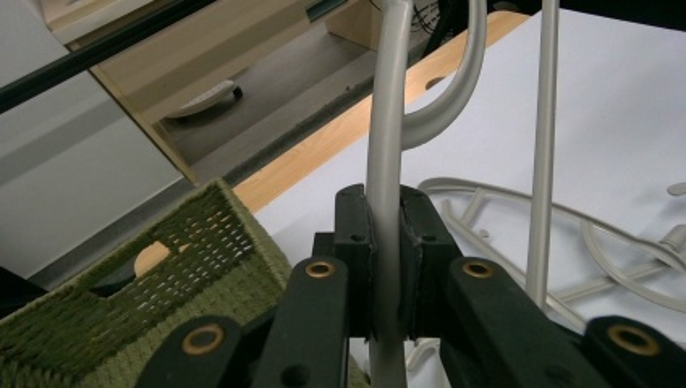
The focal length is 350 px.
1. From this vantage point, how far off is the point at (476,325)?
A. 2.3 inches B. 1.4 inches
A. 2.3 inches
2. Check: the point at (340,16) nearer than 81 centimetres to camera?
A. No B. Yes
A. No
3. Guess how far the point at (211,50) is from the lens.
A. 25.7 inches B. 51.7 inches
B. 51.7 inches
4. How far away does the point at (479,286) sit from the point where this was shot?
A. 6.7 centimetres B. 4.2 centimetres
A. 6.7 centimetres
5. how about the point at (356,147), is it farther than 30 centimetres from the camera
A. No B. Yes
B. Yes
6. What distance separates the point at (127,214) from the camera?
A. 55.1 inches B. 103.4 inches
A. 55.1 inches
